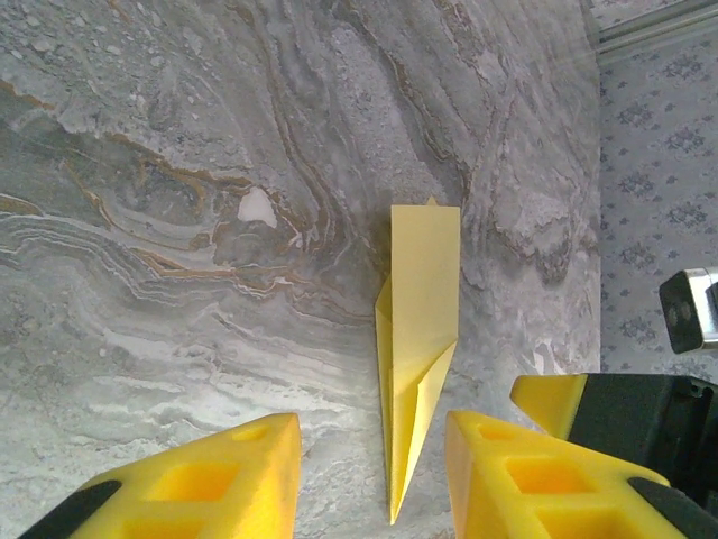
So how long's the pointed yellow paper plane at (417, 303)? about 6.7 in
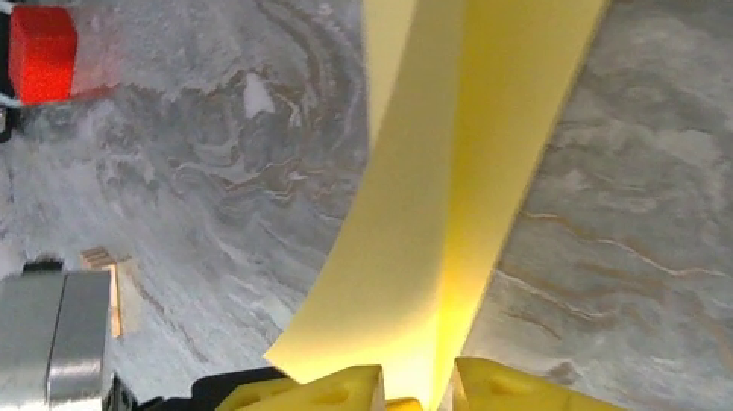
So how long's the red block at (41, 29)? about 2.5 in
